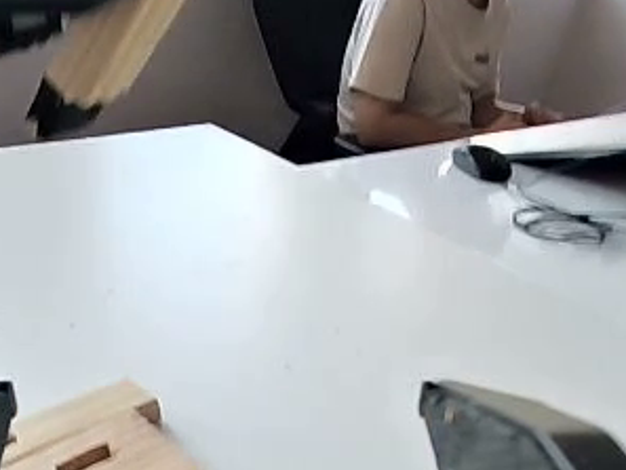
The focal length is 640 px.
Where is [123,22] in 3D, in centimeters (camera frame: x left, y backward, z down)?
(8.2, -28.9, -8.9)

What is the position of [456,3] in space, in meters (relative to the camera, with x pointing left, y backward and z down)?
(-0.274, -1.419, -0.443)

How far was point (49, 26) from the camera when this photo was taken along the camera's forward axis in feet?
0.959

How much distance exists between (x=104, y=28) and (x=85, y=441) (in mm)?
227

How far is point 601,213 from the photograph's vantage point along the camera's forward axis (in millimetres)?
870

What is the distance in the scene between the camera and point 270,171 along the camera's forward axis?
3.099 ft

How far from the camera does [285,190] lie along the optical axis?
0.883 m

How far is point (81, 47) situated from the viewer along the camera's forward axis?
0.961ft

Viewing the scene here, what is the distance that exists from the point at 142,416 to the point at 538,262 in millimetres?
490

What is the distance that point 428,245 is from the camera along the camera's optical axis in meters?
0.745

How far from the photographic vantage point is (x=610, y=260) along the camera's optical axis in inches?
29.27

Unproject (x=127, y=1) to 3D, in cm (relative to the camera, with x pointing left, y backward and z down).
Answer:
(7.9, -28.6, -9.6)

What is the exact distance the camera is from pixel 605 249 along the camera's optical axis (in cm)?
76.7

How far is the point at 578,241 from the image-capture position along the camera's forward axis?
78.7cm
